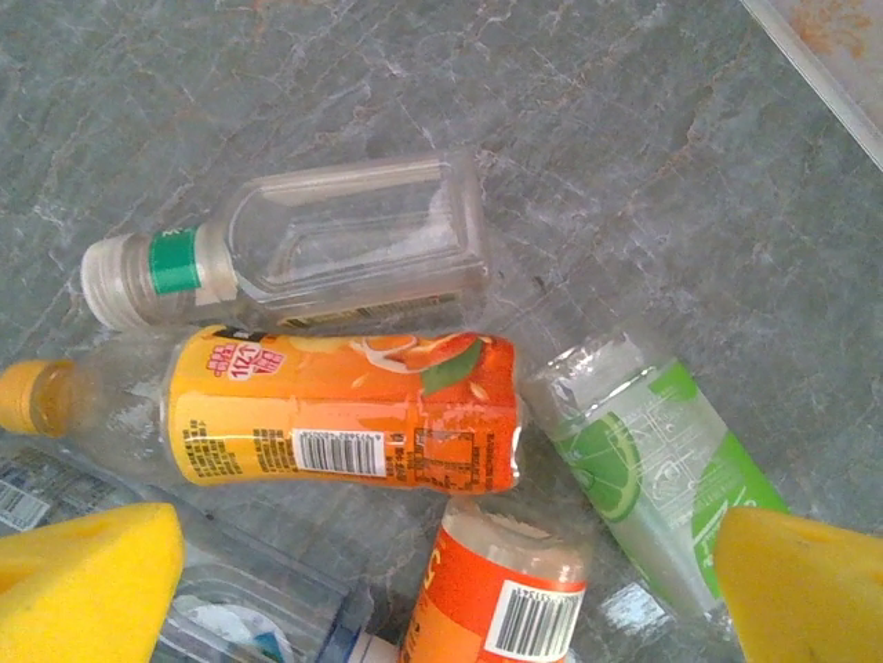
Query: Would the orange juice bottle at (x=210, y=406) have to move leftward in the image to sit directly above or below the orange cap at (x=20, y=379)? Format: JSON
Result: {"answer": "yes"}
Query: Is the orange juice bottle at (x=210, y=406) closest to the right or left edge of the photo? Format: JSON
Result: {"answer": "left"}
Query: If the orange cap at (x=20, y=379) stays put and the lime bottle at (x=657, y=462) is nudged so they touch, which way is the lime bottle at (x=657, y=462) nudged, left or right, as the camera sees it? Format: JSON
Result: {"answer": "left"}
Query: Compared with the orange juice bottle at (x=210, y=406), does the white cap at (x=102, y=279) have more room between it and the photo's top edge? Format: JSON
Result: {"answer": "no"}
Query: If you slide a card upward over the picture from the bottom, which of the white cap at (x=102, y=279) or the lime bottle at (x=657, y=462) disappears sooner? Format: JSON
Result: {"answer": "the lime bottle"}
